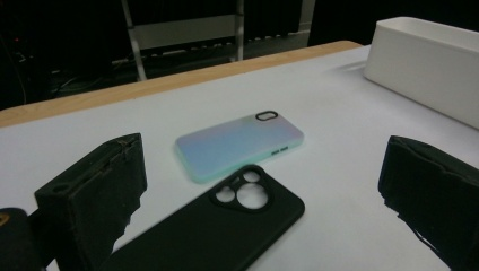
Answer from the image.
Operator: What's the real length of the pastel case at <240, 145>, longest dimension?
Robot: roughly 14.8 cm
Operator: Length of the straight line joining the black case at <226, 225> and the pastel case at <240, 145>?
Robot: roughly 10.5 cm
Operator: How far into the scene is the black case at <226, 225>, counting from the camera?
Robot: roughly 20.5 cm
